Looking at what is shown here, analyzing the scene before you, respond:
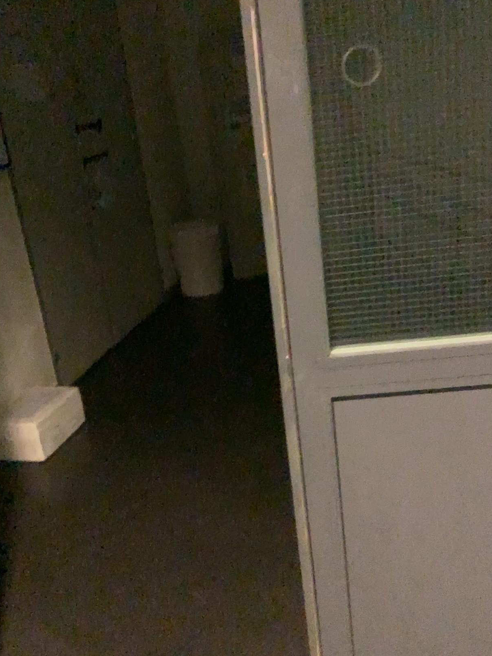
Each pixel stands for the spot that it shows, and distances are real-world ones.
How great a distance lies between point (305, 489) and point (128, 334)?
3.35m

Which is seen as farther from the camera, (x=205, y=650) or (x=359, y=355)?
(x=205, y=650)

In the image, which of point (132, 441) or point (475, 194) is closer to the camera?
point (475, 194)

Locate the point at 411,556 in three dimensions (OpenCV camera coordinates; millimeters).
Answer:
(328, 452, 1311)

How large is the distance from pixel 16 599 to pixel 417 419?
1627 mm

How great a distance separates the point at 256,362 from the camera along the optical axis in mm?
3789

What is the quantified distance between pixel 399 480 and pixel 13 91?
9.59ft

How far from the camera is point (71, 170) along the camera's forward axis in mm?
3817

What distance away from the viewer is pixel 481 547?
1297 mm

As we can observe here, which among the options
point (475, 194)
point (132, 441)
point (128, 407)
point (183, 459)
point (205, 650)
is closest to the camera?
point (475, 194)

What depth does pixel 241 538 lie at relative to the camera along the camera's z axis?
2.34m

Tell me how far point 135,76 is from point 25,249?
77.6 inches

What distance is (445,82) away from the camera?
101 cm

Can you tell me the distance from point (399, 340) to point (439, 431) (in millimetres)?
192

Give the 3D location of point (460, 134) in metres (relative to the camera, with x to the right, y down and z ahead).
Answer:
(0.35, -0.31, 1.05)

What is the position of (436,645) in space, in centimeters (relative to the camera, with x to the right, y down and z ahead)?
(40, 66, 139)

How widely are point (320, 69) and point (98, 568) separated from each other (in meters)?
1.86

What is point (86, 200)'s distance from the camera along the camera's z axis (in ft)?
13.1

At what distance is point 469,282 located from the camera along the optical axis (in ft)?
3.73

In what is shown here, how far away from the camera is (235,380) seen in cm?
358

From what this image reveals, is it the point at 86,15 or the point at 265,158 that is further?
the point at 86,15

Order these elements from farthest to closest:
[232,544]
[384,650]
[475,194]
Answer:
[232,544] > [384,650] > [475,194]

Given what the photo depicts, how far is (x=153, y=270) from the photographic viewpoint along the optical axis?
4.92 m
